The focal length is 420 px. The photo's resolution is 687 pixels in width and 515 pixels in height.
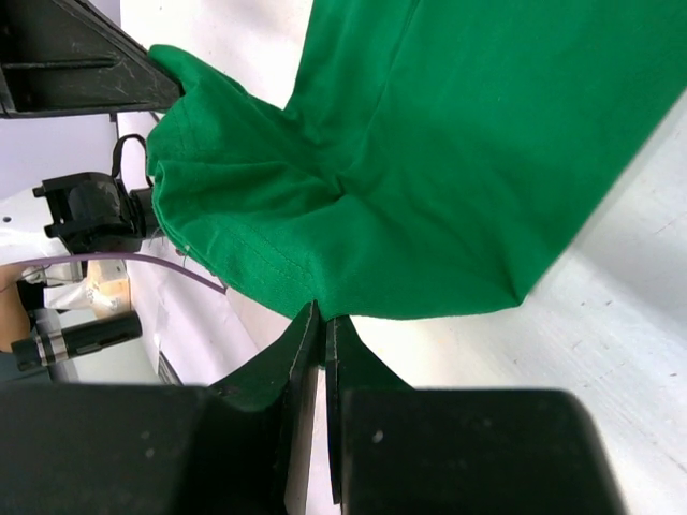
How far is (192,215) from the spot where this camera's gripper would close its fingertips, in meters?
0.08

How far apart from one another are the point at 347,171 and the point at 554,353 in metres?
0.15

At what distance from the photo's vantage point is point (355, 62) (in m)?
0.25

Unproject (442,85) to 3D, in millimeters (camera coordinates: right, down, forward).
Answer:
(49, -89, 209)

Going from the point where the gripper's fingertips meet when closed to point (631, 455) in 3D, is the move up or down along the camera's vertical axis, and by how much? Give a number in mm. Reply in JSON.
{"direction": "down", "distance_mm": 68}

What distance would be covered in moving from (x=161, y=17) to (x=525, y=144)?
1.556ft

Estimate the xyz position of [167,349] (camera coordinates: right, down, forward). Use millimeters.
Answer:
(-356, 172, 846)

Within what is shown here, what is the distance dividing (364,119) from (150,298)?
29.01 inches

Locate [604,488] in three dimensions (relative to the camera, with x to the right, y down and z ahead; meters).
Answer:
(0.019, 0.016, 0.030)

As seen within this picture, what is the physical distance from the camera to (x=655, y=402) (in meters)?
0.17

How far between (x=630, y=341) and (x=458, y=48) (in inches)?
5.95

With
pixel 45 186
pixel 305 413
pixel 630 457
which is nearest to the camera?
pixel 305 413

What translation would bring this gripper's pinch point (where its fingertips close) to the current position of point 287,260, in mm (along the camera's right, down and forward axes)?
(-16, -18, 14)

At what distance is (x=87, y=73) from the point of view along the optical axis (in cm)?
21.1

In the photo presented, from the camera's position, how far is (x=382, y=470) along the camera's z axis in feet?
0.10

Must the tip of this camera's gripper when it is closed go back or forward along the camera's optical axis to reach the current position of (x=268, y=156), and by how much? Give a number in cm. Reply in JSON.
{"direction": "forward", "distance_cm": 6.6}

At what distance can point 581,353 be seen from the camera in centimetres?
19.0

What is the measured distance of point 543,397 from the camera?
0.112ft

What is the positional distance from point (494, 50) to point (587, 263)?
10.1cm

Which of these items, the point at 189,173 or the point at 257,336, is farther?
the point at 257,336

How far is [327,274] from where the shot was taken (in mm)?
147

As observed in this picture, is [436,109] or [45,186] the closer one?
[436,109]

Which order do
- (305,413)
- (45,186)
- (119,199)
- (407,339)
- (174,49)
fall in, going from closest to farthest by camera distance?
1. (305,413)
2. (174,49)
3. (407,339)
4. (45,186)
5. (119,199)

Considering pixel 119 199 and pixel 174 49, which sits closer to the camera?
pixel 174 49

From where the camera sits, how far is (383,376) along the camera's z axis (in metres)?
0.09

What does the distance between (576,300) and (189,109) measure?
7.87 inches

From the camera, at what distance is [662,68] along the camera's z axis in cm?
14.0
